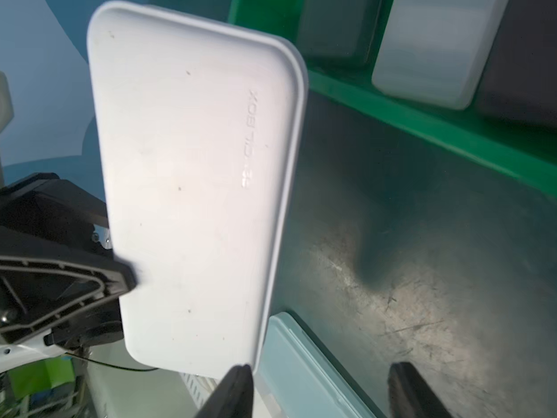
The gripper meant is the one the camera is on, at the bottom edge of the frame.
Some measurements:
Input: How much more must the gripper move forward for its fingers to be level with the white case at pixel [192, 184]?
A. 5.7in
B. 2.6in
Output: B
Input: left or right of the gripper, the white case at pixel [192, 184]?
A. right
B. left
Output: B
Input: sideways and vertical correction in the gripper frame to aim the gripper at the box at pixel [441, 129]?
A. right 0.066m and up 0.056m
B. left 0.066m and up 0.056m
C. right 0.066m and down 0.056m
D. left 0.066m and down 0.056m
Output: A
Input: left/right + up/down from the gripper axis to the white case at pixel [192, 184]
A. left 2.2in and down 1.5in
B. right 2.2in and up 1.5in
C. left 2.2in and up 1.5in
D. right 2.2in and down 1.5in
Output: C
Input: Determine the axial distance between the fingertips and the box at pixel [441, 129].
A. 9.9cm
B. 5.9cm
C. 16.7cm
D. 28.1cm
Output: A
